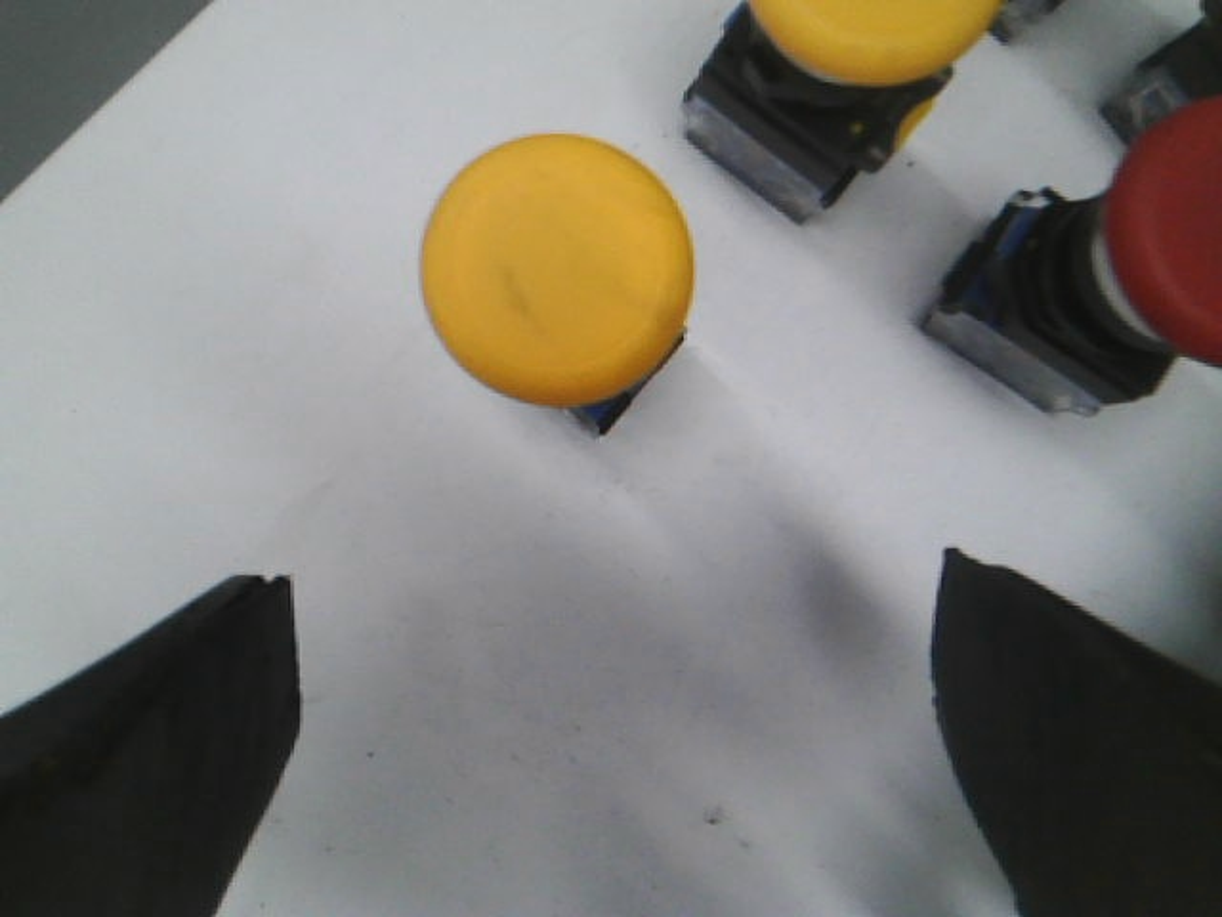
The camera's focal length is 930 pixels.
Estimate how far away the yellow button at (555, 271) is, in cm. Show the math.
Actual size ≈ 3.7 cm
Endpoints: (422, 271), (692, 271)
Apparent size = 692 - 422 = 270 px
Depth = focal length · actual size / apparent size = 930 · 3.7 / 270 = 12.7 cm
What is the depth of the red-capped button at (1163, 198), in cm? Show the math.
Actual size ≈ 3.0 cm
Endpoints: (1163, 121), (1163, 337)
Apparent size = 337 - 121 = 216 px
Depth = focal length · actual size / apparent size = 930 · 3.0 / 216 = 12.9 cm
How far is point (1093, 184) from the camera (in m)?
0.202
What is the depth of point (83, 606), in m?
0.196
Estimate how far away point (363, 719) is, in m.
0.194
